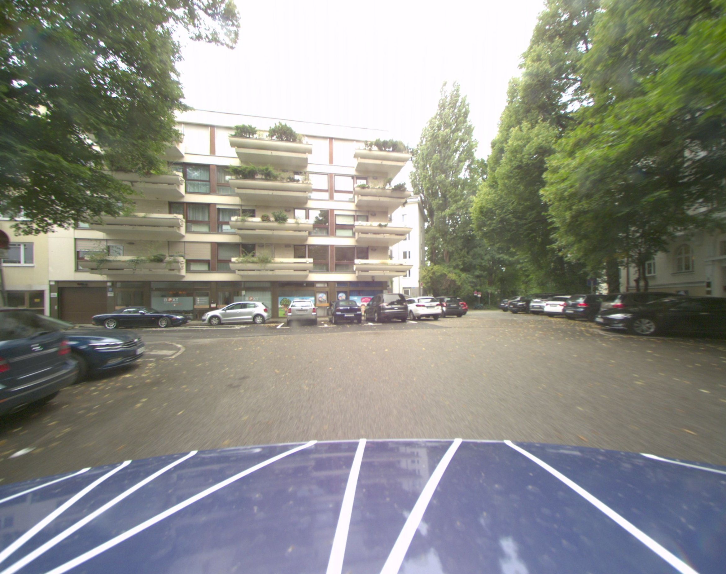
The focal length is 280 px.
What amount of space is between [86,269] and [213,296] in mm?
6933

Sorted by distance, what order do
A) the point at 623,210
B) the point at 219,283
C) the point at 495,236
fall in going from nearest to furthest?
the point at 623,210
the point at 219,283
the point at 495,236

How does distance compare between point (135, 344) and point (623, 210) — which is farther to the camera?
point (623, 210)

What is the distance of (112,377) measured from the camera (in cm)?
562

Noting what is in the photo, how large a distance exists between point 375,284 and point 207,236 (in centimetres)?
1260

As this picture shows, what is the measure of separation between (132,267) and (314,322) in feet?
38.8

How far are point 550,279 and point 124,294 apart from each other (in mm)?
37451

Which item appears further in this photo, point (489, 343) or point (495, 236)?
point (495, 236)

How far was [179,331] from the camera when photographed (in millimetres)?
14574

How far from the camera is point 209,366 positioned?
6966 millimetres

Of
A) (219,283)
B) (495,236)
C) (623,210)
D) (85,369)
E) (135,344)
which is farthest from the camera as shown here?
(495,236)

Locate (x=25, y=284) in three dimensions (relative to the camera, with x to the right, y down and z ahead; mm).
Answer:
(-21052, -120, 17706)

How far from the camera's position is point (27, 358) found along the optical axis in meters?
3.57

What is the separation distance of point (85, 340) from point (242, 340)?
537 cm

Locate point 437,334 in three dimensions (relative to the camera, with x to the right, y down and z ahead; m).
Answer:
(2.99, 1.93, 11.23)

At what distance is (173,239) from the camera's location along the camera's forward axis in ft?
64.1

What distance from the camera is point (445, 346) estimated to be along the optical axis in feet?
28.2

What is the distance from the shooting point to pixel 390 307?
15948 millimetres

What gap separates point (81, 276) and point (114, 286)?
1888 mm

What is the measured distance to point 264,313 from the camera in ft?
56.7

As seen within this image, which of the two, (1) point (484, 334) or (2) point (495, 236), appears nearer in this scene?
(1) point (484, 334)

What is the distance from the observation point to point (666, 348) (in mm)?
8024

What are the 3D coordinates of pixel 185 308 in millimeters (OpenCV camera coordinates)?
(-12314, 1497, 19650)
